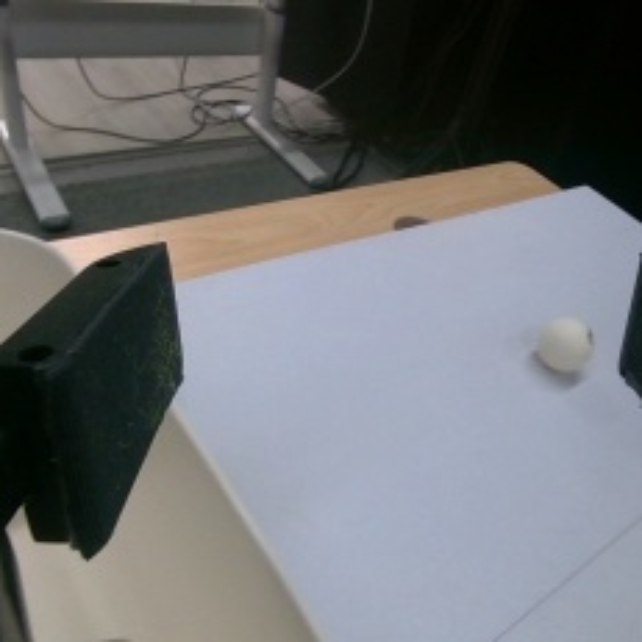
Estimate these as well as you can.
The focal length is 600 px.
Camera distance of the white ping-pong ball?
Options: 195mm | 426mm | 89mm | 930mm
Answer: 426mm
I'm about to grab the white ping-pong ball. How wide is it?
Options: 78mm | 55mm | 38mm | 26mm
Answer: 38mm
